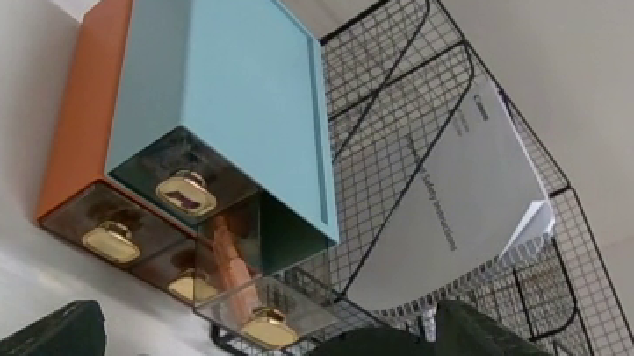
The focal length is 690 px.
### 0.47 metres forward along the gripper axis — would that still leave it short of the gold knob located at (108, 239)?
No

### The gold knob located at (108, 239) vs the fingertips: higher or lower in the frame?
Higher

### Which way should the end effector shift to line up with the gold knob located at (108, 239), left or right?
Left

